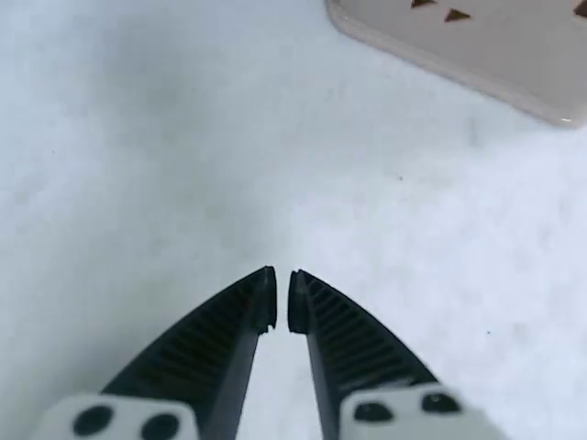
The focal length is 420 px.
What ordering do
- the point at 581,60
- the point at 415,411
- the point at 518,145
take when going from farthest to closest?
the point at 518,145, the point at 581,60, the point at 415,411

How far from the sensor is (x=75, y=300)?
7.36 inches

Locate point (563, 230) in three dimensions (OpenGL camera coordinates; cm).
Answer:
(12.2, -0.7, -18.5)

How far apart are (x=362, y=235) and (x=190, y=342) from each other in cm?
11.0

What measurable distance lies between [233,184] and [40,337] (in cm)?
10.8

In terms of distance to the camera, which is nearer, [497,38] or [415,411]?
[415,411]

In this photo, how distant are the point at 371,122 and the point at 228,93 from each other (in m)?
0.070

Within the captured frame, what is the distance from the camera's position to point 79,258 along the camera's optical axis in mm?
190

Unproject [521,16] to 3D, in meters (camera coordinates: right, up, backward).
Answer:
(0.089, 0.075, -0.158)

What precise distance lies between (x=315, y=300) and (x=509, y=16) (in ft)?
0.443

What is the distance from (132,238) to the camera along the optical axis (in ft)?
0.628

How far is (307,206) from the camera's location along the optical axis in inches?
7.54

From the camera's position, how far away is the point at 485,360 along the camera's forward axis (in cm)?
17.6

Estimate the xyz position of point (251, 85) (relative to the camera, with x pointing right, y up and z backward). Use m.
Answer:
(-0.018, 0.063, -0.205)

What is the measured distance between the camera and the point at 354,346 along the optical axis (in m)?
0.095

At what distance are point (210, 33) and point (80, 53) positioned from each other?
2.65 inches

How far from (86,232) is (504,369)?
0.632 feet

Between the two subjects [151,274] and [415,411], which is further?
[151,274]

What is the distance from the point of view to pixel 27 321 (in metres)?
0.186

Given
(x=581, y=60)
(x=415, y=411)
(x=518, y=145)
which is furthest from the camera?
(x=518, y=145)

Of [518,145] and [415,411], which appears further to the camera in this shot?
[518,145]

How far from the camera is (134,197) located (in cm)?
19.5

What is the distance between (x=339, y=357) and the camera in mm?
92
